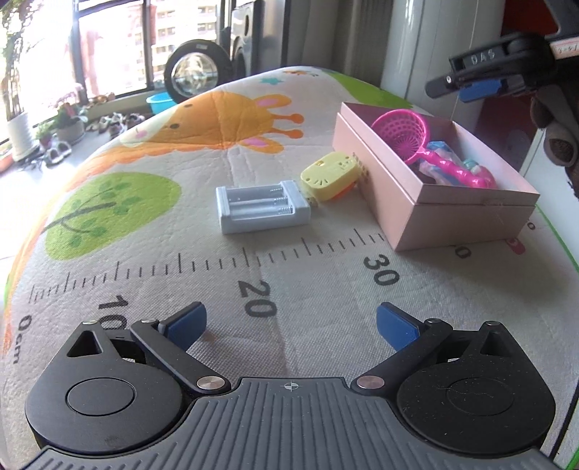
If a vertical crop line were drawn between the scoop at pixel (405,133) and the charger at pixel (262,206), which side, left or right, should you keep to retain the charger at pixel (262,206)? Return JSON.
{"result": "left"}
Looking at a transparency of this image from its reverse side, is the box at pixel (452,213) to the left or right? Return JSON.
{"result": "left"}
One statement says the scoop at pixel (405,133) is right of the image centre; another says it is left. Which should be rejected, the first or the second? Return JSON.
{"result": "the second"}
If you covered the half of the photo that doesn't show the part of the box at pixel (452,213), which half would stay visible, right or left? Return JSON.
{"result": "right"}
